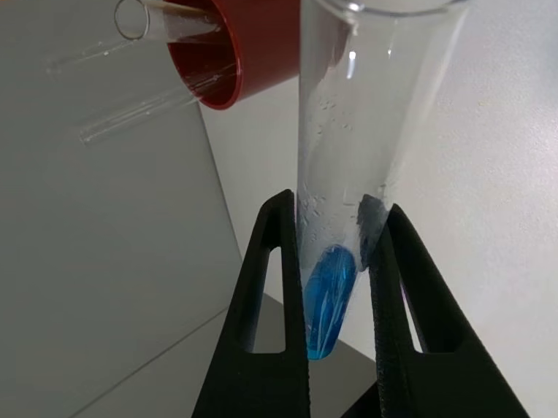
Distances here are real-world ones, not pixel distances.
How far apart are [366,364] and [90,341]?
2.084ft

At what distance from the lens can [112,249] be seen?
50.7cm

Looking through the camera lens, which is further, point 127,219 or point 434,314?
point 127,219

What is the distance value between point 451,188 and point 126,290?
378 mm

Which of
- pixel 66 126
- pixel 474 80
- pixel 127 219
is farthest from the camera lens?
pixel 127 219

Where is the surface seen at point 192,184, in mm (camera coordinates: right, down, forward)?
(-99, -28, 546)

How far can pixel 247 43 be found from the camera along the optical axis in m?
0.273

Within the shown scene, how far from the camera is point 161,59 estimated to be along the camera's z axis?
0.477 meters

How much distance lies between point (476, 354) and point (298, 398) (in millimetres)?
31

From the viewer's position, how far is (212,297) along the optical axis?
2.041ft

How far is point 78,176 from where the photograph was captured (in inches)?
18.13

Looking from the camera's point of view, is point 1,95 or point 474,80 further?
point 1,95

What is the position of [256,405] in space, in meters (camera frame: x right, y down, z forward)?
(-0.003, 0.031, 0.073)

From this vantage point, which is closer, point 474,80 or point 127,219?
point 474,80

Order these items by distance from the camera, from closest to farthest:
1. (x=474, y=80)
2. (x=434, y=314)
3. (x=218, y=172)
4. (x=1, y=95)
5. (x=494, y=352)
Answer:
(x=434, y=314)
(x=474, y=80)
(x=494, y=352)
(x=1, y=95)
(x=218, y=172)

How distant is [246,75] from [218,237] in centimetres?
33.9

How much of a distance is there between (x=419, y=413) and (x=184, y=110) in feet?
1.568

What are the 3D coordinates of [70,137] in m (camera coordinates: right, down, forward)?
(-0.193, -0.066, 0.445)

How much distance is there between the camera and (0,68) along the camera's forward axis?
393mm

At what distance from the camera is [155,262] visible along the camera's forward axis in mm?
546

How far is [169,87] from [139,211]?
0.445 feet

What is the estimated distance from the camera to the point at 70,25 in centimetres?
41.6

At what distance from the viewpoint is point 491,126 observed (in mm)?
269
